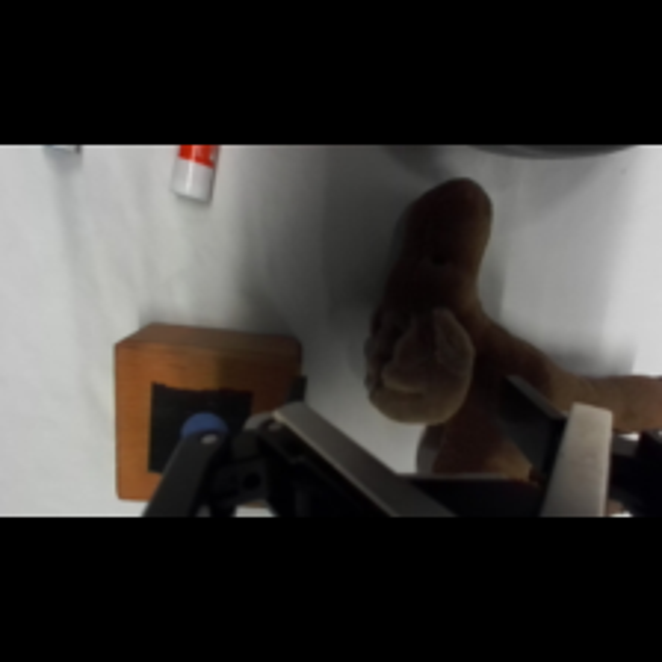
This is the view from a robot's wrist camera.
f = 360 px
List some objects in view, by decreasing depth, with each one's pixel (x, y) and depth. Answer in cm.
1. brown wooden box: [169, 356], 17.3 cm
2. white red glue stick: [196, 164], 17.1 cm
3. brown plush toy: [435, 359], 16.2 cm

